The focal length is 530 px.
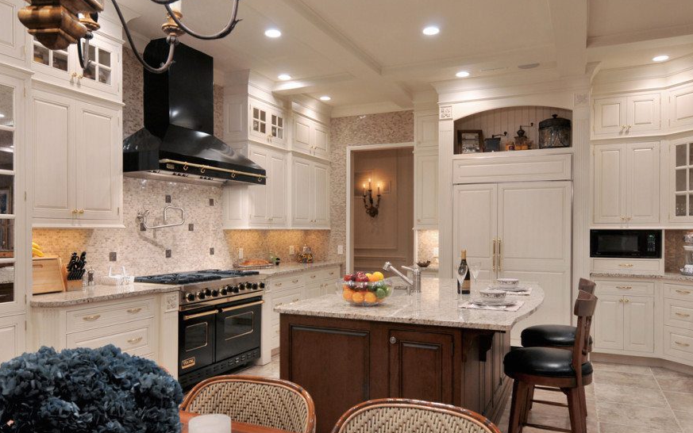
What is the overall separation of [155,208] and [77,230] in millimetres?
824

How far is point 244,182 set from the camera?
4938mm

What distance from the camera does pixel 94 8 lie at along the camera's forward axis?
1.38 m

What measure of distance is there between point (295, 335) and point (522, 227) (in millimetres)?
3305

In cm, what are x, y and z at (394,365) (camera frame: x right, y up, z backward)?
(24, -77, -269)

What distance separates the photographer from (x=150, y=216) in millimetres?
4594

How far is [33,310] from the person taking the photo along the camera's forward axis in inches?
120

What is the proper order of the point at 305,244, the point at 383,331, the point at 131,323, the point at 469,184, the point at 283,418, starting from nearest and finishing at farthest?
1. the point at 283,418
2. the point at 383,331
3. the point at 131,323
4. the point at 469,184
5. the point at 305,244

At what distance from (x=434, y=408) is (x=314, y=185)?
529cm

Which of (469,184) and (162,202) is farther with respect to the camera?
(469,184)

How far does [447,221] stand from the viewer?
5.70 meters

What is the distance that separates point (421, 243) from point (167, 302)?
11.8 feet

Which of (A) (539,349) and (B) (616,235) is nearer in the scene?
(A) (539,349)

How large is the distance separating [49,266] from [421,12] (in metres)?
3.16

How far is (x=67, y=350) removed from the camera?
98 centimetres

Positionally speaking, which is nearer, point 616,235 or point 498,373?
point 498,373

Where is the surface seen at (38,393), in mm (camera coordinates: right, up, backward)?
(-504, -290, -835)

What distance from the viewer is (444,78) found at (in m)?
5.57

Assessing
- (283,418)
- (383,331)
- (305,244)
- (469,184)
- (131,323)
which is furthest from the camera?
(305,244)

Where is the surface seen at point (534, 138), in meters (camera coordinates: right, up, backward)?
(2.01, 0.83, -5.78)

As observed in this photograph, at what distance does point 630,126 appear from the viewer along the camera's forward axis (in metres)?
5.36

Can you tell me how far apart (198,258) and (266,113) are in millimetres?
1743

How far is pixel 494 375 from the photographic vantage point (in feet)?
11.3
